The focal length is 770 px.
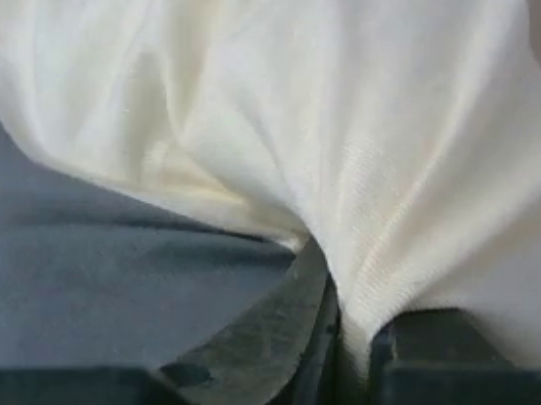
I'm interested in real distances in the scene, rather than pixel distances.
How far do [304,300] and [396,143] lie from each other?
0.097 feet

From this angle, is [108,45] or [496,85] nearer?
[496,85]

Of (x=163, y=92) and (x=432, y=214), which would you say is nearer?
(x=432, y=214)

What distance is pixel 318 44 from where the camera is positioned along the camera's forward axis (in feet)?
0.442

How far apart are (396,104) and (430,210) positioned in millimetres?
20

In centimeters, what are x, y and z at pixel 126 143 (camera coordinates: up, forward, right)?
(1.4, 18.3, -3.2)

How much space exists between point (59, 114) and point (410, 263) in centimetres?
12.3

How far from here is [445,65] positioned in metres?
0.122

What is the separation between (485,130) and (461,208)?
0.014m

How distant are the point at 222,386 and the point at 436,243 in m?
0.043

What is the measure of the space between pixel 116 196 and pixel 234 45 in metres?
0.056

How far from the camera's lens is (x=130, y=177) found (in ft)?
0.611

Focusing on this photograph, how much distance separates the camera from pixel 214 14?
16.3cm

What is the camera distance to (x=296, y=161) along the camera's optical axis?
4.98 inches

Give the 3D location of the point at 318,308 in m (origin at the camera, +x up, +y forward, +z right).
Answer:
(-0.013, 0.099, 0.006)

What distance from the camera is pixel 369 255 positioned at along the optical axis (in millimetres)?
107

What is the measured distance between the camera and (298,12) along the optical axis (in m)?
0.143

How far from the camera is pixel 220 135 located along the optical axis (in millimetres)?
154

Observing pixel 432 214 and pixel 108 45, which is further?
pixel 108 45

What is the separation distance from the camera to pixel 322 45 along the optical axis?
133 millimetres

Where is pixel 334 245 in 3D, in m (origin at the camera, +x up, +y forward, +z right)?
(-0.006, 0.112, 0.009)
